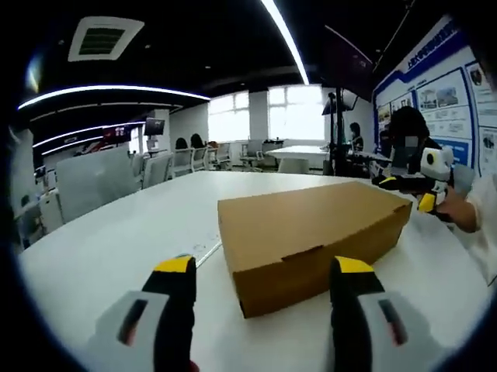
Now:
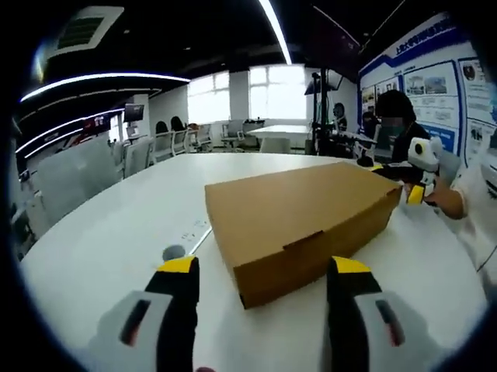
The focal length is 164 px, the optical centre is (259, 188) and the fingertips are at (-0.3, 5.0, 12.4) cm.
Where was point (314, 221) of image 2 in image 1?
[320, 236]
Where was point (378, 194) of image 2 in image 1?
[387, 210]
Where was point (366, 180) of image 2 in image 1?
[376, 197]
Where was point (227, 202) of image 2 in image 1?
[238, 216]
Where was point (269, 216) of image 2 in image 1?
[276, 230]
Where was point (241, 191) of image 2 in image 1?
[252, 206]
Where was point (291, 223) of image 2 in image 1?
[297, 237]
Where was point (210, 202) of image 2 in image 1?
[221, 216]
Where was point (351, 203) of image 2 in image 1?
[358, 220]
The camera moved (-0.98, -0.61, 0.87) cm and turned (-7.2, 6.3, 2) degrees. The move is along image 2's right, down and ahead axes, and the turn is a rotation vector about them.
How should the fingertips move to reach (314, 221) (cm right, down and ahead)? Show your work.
In image 1: (320, 236)
Lens distortion: too large to triangulate
Depth by eye ≈ 14.4 cm
Right of the camera ≈ 5.1 cm
Down from the camera ≈ 3.1 cm
Offset = (right, down, depth) - fingertips = (5.1, 3.1, 14.4) - (-0.3, 5.0, 12.4) = (5.4, -1.9, 2.0) cm
Between the fingers? no
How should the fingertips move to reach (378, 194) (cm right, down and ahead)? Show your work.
In image 1: (387, 210)
Lens distortion: too large to triangulate
Depth by eye ≈ 18.4 cm
Right of the camera ≈ 16.5 cm
Down from the camera ≈ 0.8 cm
Offset = (right, down, depth) - fingertips = (16.5, 0.8, 18.4) - (-0.3, 5.0, 12.4) = (16.8, -4.2, 6.0) cm
Between the fingers? no
